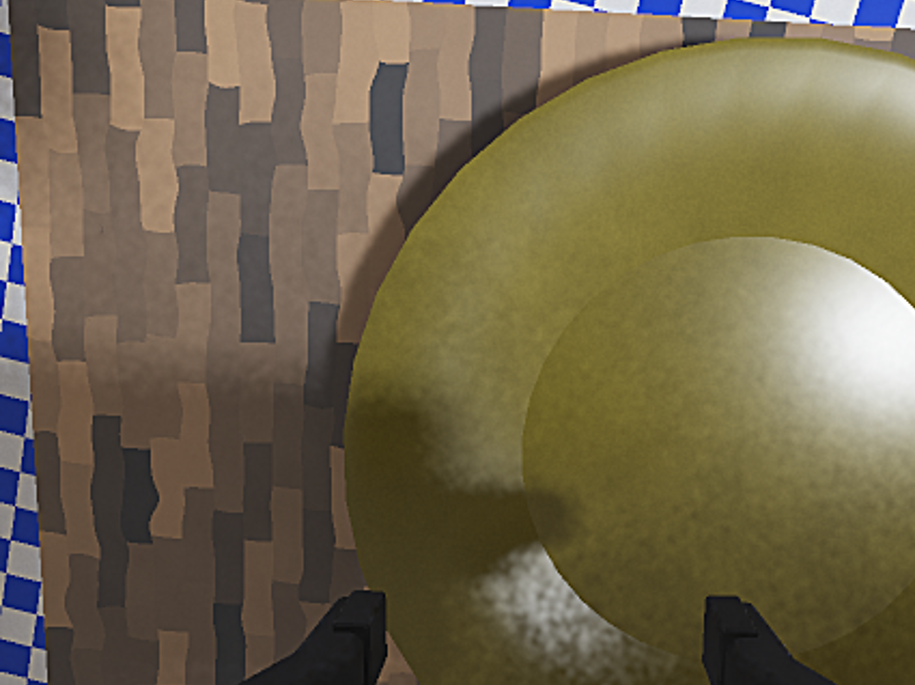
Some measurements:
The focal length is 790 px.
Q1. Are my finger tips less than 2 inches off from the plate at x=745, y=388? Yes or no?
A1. No.

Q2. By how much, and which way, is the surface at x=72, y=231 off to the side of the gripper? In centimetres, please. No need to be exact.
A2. 13 centimetres left.

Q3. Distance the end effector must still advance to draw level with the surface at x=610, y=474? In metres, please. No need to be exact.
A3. About 0.07 metres.

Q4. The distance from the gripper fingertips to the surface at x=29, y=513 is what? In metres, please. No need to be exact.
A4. About 0.17 metres.

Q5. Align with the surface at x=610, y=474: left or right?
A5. Right.

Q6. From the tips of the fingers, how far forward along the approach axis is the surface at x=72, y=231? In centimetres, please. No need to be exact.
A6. About 7 centimetres.

